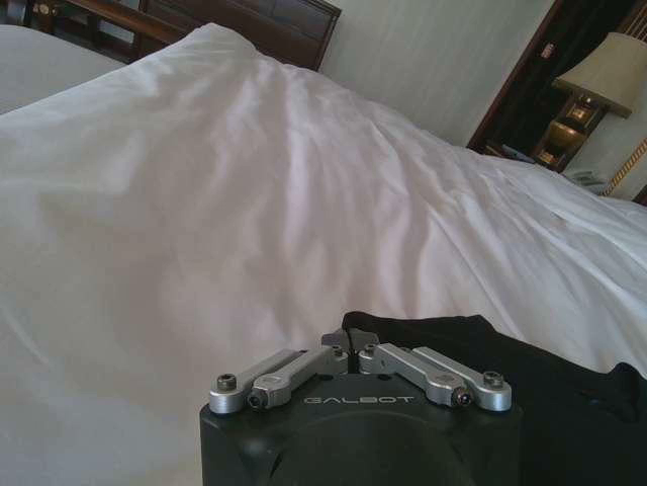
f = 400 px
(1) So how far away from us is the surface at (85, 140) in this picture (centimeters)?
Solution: 30.6 cm.
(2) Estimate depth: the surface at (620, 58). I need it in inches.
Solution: 78.4 in.
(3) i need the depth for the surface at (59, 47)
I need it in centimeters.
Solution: 108.1 cm.
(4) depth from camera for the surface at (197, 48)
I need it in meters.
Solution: 0.862 m.
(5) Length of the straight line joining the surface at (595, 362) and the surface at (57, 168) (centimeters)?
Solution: 50.2 cm.
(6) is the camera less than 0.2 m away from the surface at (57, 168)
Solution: No.
